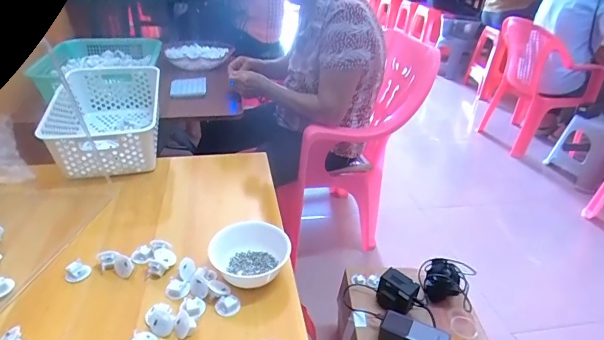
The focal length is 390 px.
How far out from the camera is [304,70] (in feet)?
3.479

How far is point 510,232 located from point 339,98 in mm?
957

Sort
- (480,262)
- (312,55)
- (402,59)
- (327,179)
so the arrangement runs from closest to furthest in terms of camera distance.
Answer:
1. (312,55)
2. (327,179)
3. (402,59)
4. (480,262)

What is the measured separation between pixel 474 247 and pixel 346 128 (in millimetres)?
796

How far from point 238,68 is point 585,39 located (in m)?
1.636

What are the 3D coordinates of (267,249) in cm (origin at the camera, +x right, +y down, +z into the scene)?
(-5.3, 12.3, 60.4)

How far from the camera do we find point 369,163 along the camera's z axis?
1191 millimetres

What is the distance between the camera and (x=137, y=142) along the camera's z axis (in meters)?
0.751

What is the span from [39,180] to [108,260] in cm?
32.7

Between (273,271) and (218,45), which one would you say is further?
(218,45)

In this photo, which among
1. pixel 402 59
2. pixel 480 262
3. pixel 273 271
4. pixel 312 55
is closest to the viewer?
pixel 273 271

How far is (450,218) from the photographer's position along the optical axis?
154.0 centimetres

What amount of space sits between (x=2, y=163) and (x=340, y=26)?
750mm

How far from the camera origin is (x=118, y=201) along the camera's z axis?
75.7cm

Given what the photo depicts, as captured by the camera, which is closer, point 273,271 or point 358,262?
point 273,271

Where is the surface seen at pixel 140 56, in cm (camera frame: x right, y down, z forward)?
(-51.4, -36.2, 124.7)

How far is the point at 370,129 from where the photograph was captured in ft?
3.527

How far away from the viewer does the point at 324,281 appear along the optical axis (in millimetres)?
1300

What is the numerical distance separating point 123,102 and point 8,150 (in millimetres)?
287

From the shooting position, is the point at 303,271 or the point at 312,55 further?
the point at 303,271

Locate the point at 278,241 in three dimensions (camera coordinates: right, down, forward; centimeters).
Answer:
(-3.5, 10.8, 59.3)

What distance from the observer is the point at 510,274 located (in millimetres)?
1403

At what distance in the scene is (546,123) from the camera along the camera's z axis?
2.100 meters
